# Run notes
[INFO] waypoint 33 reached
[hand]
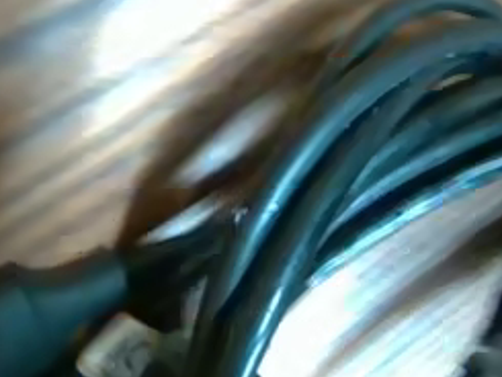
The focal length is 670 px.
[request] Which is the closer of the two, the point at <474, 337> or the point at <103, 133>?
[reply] The point at <103, 133>
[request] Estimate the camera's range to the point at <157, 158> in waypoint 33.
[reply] 3.6 in
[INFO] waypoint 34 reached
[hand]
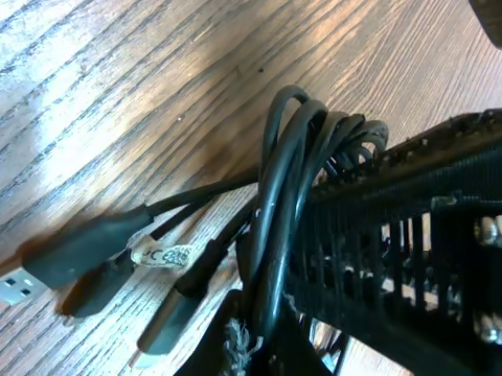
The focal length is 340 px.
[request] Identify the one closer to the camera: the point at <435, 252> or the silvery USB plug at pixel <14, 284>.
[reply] The point at <435, 252>
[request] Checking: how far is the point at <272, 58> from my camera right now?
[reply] 6.4 in
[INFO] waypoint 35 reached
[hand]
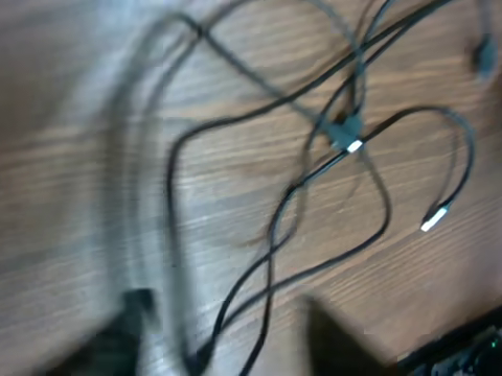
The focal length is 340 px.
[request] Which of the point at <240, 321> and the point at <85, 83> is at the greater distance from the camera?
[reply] The point at <240, 321>
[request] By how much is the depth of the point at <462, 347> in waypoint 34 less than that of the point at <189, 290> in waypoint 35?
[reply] 7.8 in
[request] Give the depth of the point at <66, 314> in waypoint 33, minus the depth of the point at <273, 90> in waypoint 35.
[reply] -6.0 in
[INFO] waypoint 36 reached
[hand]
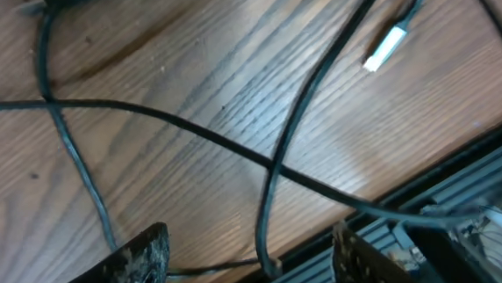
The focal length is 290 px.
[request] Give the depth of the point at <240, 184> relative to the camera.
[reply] 8.4 in
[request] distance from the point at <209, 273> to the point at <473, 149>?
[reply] 10.2 in
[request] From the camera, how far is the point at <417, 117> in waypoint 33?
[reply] 3.7 in
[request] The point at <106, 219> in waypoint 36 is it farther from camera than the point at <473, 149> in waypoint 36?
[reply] No
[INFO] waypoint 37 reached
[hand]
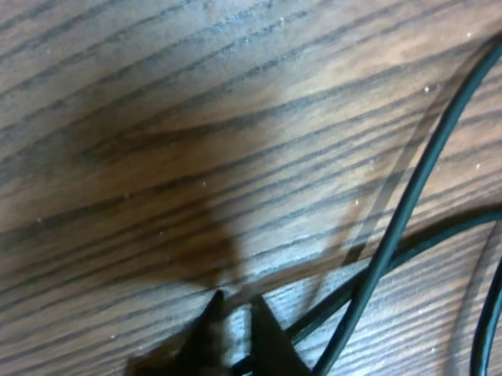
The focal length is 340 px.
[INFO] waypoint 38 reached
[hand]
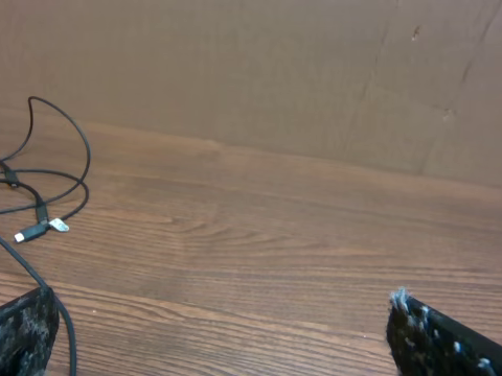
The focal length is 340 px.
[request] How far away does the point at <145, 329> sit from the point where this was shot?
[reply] 10.5 in
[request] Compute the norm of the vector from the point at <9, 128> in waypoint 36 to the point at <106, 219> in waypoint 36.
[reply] 3.3 in
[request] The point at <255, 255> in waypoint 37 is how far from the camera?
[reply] 4.1 in
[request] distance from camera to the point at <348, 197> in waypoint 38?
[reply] 20.2 in
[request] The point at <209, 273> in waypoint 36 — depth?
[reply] 10.7 in
